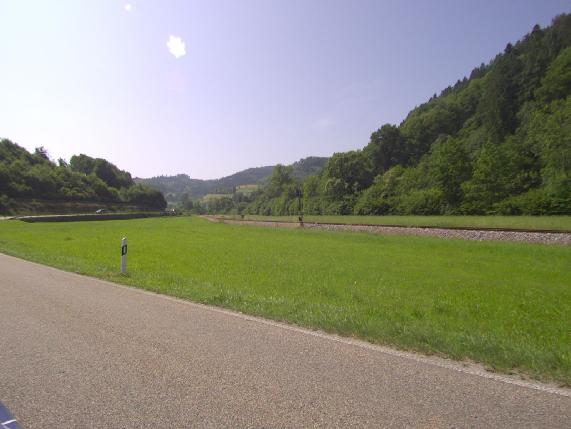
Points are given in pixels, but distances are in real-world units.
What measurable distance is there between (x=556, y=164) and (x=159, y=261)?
60.4 metres

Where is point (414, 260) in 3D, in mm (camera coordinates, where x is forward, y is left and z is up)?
(14311, -5023, -1748)

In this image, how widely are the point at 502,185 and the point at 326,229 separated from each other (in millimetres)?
40012

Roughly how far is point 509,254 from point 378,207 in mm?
64010

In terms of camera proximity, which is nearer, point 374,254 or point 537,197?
point 374,254

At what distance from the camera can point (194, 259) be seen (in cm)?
1635

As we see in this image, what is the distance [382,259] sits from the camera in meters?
14.6

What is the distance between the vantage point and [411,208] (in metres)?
70.9

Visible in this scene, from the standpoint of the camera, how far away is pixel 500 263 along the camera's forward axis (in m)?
12.9

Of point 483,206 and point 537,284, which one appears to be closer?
point 537,284

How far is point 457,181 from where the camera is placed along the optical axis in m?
63.2

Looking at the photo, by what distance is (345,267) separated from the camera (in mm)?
12471

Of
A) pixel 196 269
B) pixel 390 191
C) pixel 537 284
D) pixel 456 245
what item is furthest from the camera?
pixel 390 191

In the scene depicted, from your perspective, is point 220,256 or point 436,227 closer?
point 220,256

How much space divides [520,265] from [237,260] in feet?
34.2

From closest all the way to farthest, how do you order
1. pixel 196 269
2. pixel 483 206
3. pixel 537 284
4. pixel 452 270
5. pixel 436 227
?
pixel 537 284 < pixel 452 270 < pixel 196 269 < pixel 436 227 < pixel 483 206

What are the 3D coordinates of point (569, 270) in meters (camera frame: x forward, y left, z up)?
(11.38, -8.55, -1.65)

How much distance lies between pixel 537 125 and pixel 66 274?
64107mm

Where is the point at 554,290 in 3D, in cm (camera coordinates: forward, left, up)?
(883, -632, -174)

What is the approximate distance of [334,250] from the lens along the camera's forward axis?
18375 millimetres

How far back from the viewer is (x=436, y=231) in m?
27.9

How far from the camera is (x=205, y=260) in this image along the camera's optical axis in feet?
52.0

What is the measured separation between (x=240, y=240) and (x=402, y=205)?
55777 mm
